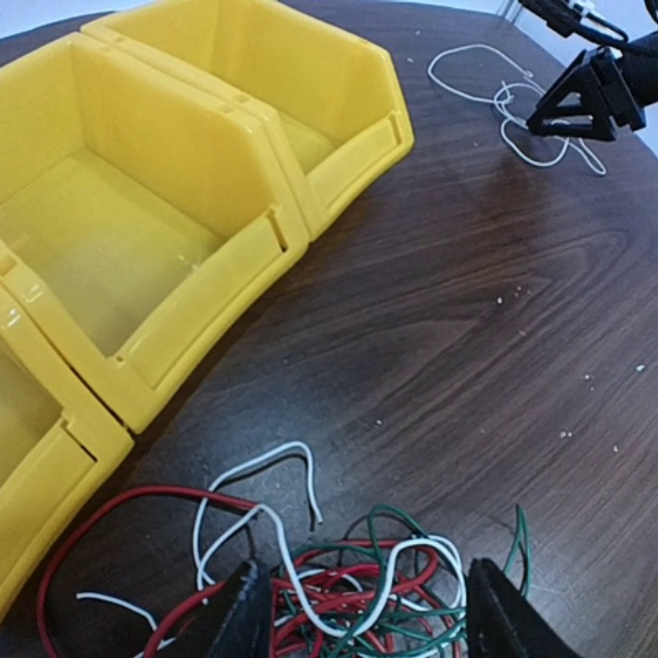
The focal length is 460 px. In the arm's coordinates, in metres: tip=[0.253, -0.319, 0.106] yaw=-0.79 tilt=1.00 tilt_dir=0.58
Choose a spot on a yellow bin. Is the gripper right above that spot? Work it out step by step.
Yellow bin: at (320, 85)
Where the gripper would land: (304, 585)
Offset right in the image ≈ -0.020 m (measured in the arm's xy plane; from this camera angle, the point appears right of the landing spot)
Offset up in the image ≈ 0.282 m
Image right, in the arm's axes = (cos(yaw), sin(yaw)) = (cos(-0.79), sin(-0.79)) = (0.704, -0.710)
Image up, in the arm's axes = (-sin(yaw), cos(yaw)) = (0.710, 0.704)
Move = offset right × image right + offset up × image up = -0.020 × (0.704, -0.710) + 0.282 × (0.710, 0.704) = (0.186, 0.213) m
Goal = tip + move = (0.253, -0.319) + (0.186, 0.213) = (0.439, -0.106) m
Distance to move = √(0.186² + 0.213²) = 0.283 m
Lined up (within 0.02 m)? 0.283 ≥ 0.02, so no
